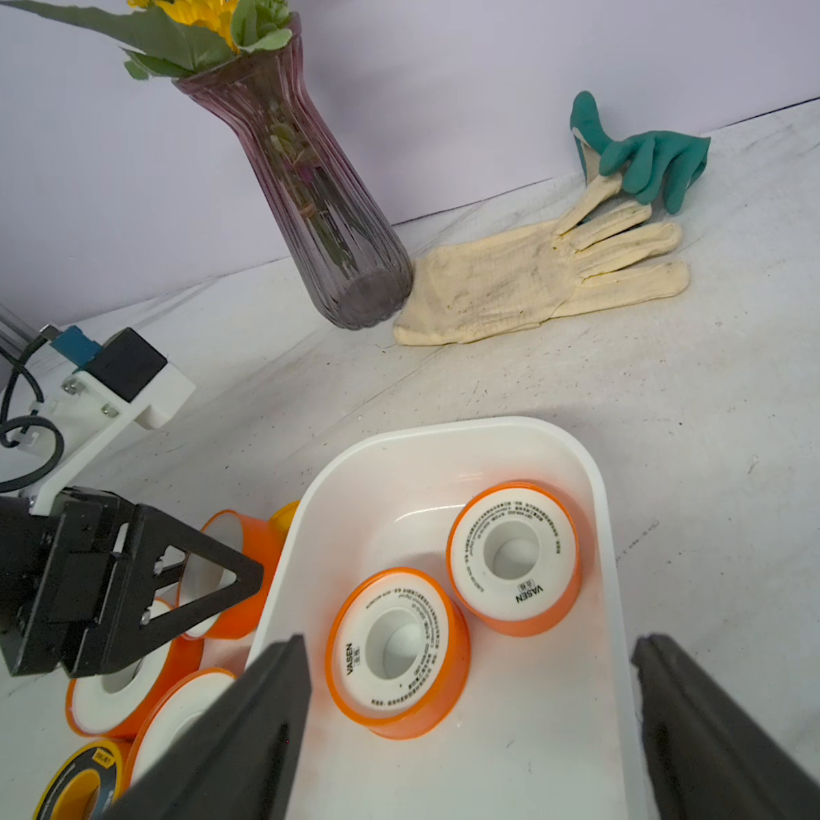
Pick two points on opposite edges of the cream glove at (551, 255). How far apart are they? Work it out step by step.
True span: about 23.4 cm
Edges: (413, 287), (678, 226)
Span in pixels = sqrt((678 - 413)^2 + (287 - 226)^2) = 272 px
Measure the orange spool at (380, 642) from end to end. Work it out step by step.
True span: about 7.5 cm
Edges: (336, 617), (462, 689)
Span in pixels = sqrt((462 - 336)^2 + (689 - 617)^2) = 145 px
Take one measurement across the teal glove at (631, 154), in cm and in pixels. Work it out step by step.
True span: about 11.9 cm
Edges: (572, 131), (696, 179)
Span in pixels = sqrt((696 - 572)^2 + (179 - 131)^2) = 133 px
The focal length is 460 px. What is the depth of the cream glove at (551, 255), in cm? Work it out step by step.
Depth = focal length * true span / span in pixels = 460 * 23.4 / 272 = 39.6 cm
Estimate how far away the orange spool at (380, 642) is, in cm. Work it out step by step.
Depth = focal length * true span / span in pixels = 460 * 7.5 / 145 = 23.8 cm
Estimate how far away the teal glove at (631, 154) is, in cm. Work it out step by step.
Depth = focal length * true span / span in pixels = 460 * 11.9 / 133 = 41.2 cm
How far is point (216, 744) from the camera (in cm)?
6.8
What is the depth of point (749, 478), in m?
0.256
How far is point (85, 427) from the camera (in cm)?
23.1
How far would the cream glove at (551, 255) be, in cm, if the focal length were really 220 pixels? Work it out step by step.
Depth = focal length * true span / span in pixels = 220 * 23.4 / 272 = 18.9 cm
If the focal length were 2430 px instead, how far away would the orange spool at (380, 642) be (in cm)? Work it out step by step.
Depth = focal length * true span / span in pixels = 2430 * 7.5 / 145 = 125.7 cm
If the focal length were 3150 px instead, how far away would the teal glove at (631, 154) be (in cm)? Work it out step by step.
Depth = focal length * true span / span in pixels = 3150 * 11.9 / 133 = 281.8 cm
